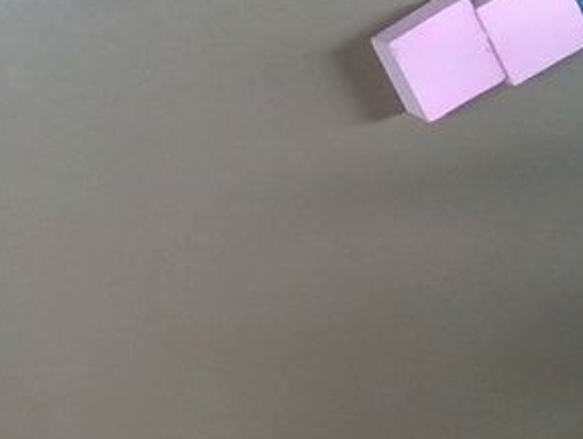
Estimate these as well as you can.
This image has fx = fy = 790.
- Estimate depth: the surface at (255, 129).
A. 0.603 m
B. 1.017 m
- A.
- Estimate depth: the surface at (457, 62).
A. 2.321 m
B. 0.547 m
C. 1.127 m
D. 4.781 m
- B.
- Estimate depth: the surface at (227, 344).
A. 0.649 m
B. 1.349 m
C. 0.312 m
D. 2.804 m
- A.
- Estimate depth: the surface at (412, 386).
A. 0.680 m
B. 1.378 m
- A.
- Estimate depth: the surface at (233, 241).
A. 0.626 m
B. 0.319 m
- A.
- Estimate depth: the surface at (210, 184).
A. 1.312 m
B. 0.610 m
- B.
